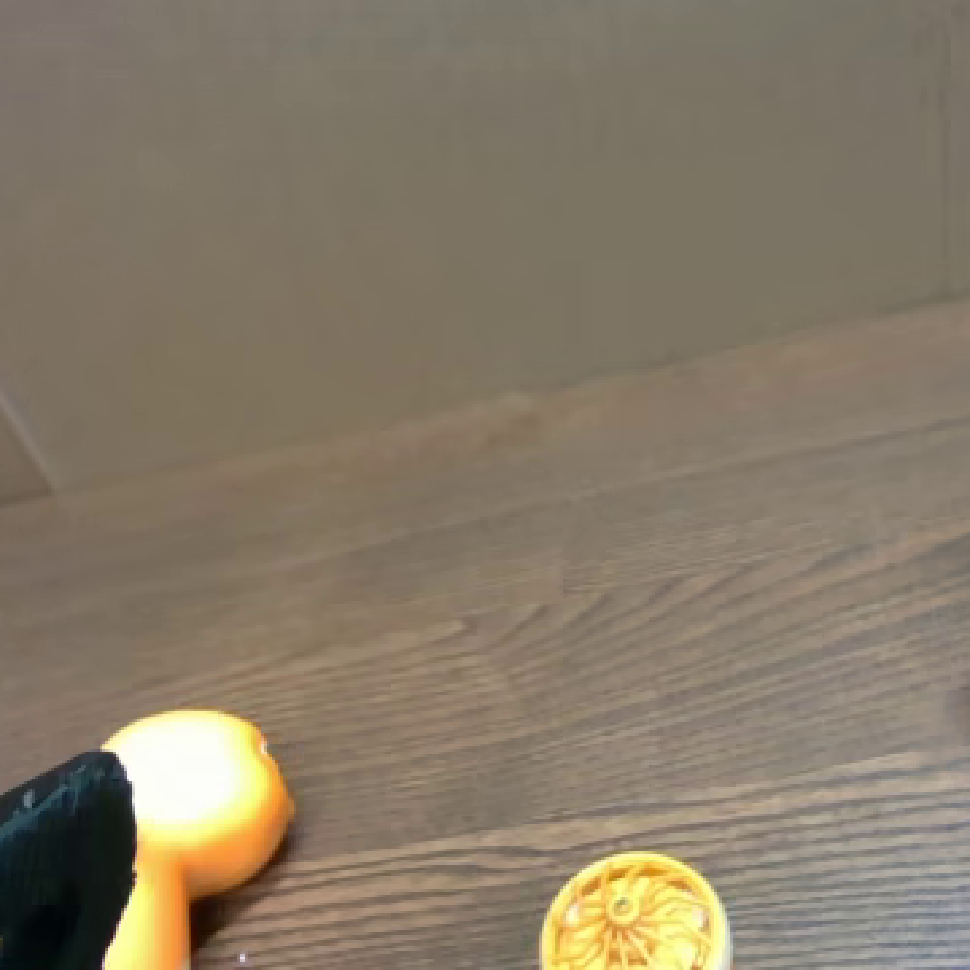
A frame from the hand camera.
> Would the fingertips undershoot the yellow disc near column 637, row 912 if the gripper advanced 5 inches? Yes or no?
no
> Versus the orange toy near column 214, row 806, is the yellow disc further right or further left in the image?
right
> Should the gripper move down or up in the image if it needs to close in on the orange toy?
down
